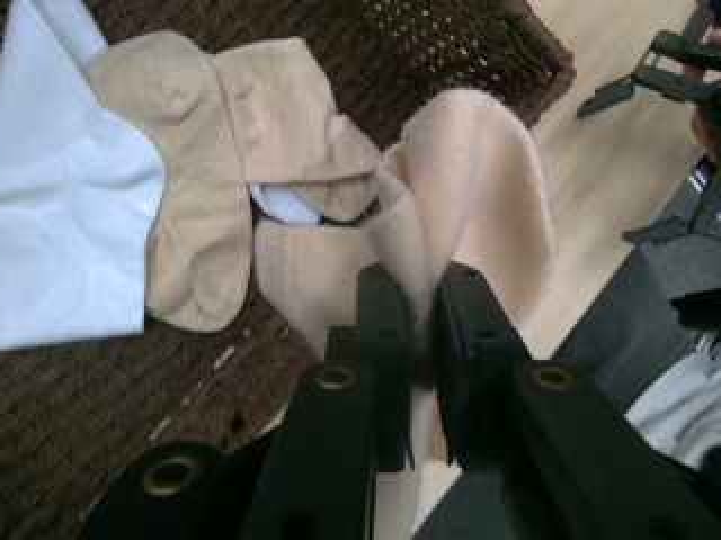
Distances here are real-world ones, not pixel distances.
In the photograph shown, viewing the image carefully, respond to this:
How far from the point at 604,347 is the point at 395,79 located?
0.341 m

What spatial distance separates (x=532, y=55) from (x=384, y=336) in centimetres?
21.7

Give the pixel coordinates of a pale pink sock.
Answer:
(478, 169)

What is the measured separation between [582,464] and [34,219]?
287 millimetres

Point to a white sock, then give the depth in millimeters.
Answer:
(50, 246), 259 millimeters

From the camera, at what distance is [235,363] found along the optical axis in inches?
10.27

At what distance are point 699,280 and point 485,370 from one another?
1.584 m

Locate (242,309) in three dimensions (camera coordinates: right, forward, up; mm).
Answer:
(-72, 300, -24)

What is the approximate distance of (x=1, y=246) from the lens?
0.253m

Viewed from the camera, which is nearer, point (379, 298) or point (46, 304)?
point (379, 298)

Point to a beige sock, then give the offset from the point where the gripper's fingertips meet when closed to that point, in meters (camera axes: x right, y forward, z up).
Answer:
[194, 169], offset (-0.105, 0.165, 0.064)

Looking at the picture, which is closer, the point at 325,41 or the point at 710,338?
the point at 325,41

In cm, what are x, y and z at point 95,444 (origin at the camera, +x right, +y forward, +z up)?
(-14.7, 27.4, -9.7)

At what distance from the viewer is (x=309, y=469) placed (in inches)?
2.16

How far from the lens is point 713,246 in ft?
4.496

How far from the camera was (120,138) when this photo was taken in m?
0.261

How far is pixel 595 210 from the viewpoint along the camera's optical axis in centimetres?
39.5

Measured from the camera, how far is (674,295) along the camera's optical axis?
4.349ft

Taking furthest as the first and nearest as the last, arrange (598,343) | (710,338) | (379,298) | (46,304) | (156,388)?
(710,338), (598,343), (156,388), (46,304), (379,298)

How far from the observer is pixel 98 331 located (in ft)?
0.866
